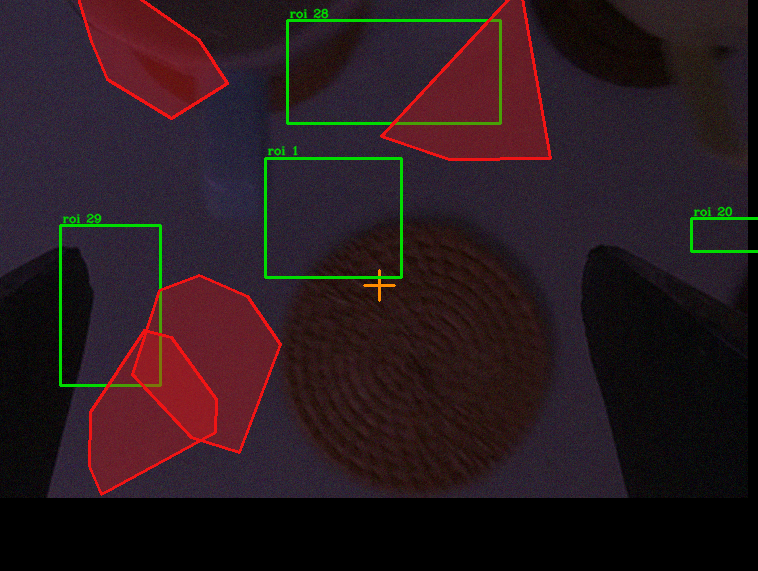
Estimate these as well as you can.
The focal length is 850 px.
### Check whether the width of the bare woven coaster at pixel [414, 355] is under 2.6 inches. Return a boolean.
False

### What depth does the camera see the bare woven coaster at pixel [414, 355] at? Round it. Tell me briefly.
Maybe 12 inches.

